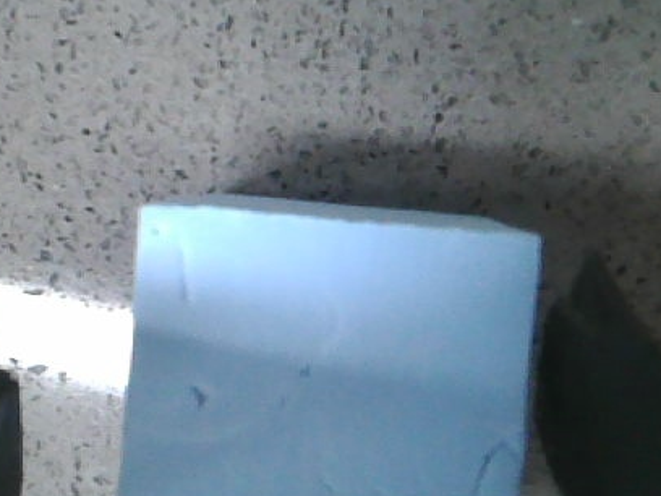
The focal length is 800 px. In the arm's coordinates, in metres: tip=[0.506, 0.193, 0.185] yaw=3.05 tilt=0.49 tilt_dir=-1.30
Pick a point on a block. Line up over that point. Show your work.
Block: pixel (328, 389)
Spot straight below the gripper: (279, 375)
Gap right in the picture ≈ 0.007 m
Gap up in the picture ≈ -0.001 m
Picture right, in the arm's axes = (cos(yaw), sin(yaw)) = (cos(3.05), sin(3.05)) = (-0.996, 0.091)
Picture up, in the arm's axes = (-sin(yaw), cos(yaw)) = (-0.091, -0.996)
Move = gap right × picture right + gap up × picture up = 0.007 × (-0.996, 0.091) + (-0.001) × (-0.091, -0.996) = (-0.007, 0.002) m
New position = tip + move = (0.506, 0.193) + (-0.007, 0.002) = (0.499, 0.195) m
Distance to move = √((-0.007)² + 0.002²) = 0.007 m
Already lined up (within 0.02 m)? 0.007 < 0.02, so yes
